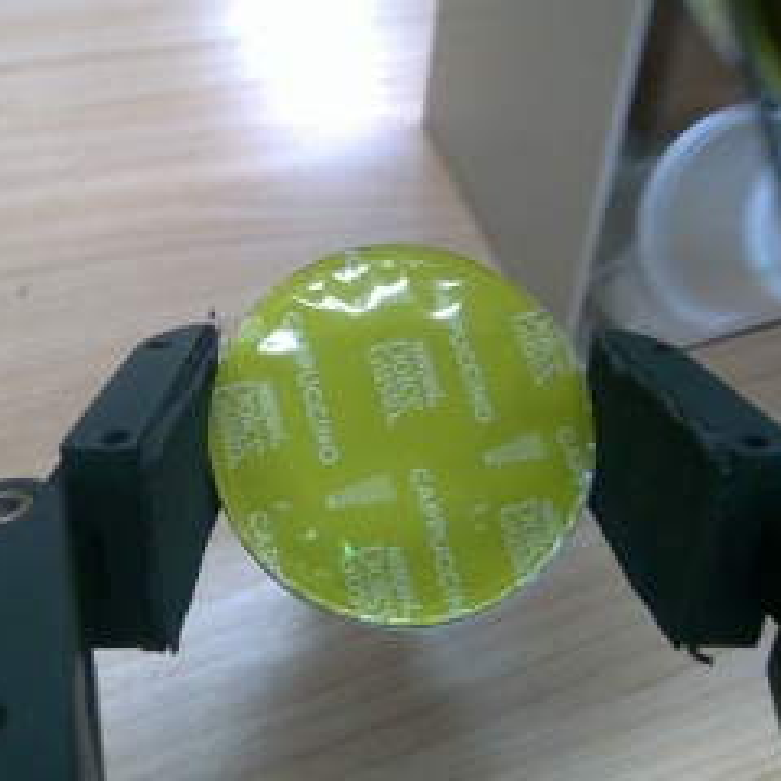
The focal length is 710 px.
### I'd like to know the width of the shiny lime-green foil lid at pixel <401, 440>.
48 mm.

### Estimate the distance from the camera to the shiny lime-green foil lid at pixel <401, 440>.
85 mm.

